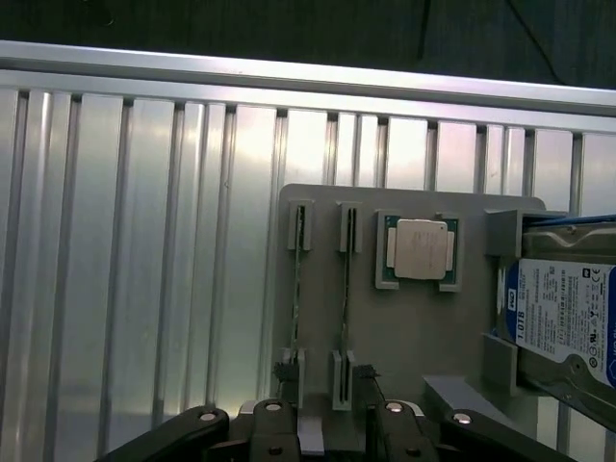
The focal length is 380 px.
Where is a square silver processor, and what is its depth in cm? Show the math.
Pixel: (420, 238)
Opposite edges: (420, 219), (420, 279)
Size in pixels = 279 - 219 = 60 px
Physical size: about 4.3 cm
Distance from the camera = focal length * physical size / size in pixels = 380 * 4.3 / 60 = 27.2 cm
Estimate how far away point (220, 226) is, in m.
0.293
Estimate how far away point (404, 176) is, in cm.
29.7
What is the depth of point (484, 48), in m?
1.194
